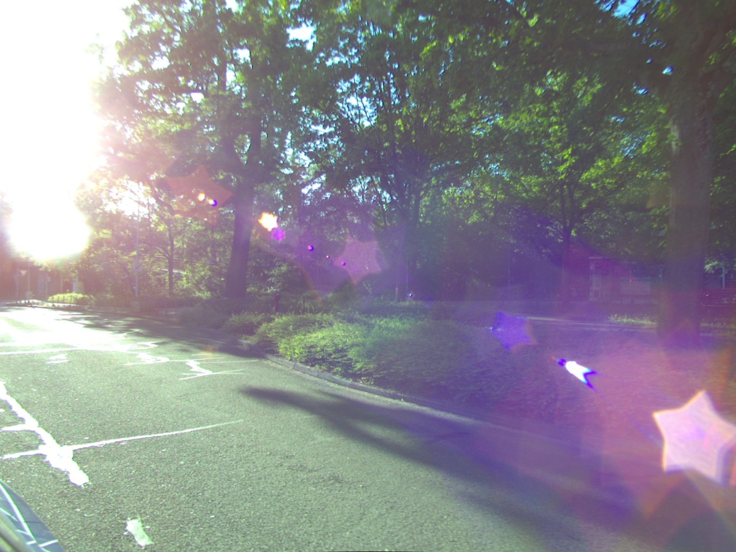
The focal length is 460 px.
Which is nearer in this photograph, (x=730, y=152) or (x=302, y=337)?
(x=302, y=337)

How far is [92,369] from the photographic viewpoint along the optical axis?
391 inches

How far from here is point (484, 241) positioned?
111ft

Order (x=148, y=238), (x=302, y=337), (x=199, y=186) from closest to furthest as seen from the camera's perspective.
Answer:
(x=302, y=337) → (x=199, y=186) → (x=148, y=238)

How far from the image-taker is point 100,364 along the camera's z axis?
34.6 feet

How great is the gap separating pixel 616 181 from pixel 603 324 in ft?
16.8

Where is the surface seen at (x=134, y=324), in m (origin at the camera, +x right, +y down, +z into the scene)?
(-12.68, 2.59, 25.16)

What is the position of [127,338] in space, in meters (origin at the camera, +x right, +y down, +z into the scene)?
(-8.96, 2.24, 17.24)

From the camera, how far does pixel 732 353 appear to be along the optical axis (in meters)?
5.69

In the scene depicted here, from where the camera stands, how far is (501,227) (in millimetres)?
29200

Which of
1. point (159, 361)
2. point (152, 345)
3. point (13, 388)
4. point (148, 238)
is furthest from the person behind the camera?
point (148, 238)

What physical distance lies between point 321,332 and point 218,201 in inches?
716

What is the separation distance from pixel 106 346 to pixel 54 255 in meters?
43.2

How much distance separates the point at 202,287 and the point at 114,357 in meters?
23.2

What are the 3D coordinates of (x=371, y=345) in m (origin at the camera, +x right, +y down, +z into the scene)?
(0.06, 1.18, 8.06)

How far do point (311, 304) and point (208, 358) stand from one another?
15.3 m

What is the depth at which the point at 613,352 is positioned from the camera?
617 cm

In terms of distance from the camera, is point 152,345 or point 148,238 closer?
point 152,345

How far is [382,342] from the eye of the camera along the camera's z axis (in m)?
8.22

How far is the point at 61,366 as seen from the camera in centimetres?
1040

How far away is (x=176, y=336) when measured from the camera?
712 inches

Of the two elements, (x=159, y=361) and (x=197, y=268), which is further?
(x=197, y=268)

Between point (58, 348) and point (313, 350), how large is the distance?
31.5 ft
